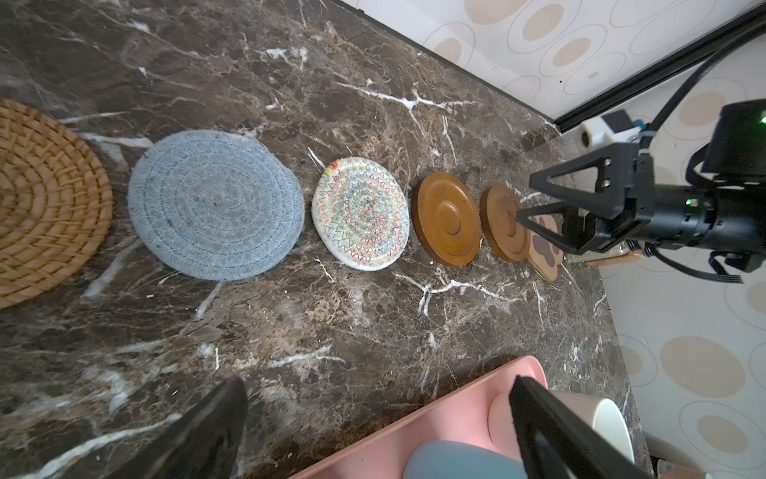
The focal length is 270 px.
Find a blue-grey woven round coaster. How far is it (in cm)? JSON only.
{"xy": [214, 195], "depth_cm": 18.7}
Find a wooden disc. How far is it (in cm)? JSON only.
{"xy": [445, 213], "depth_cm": 32.1}
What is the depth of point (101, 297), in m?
0.150
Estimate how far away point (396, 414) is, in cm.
23.6
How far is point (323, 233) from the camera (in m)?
0.227
